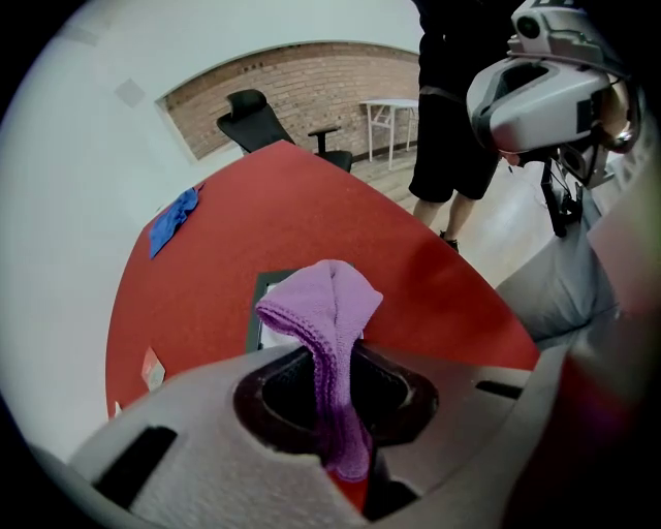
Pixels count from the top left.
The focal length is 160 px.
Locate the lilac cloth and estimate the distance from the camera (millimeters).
x=328, y=305, 104 mm

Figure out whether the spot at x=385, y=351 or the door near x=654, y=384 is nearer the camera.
not visible

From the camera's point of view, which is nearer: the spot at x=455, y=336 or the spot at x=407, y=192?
the spot at x=455, y=336

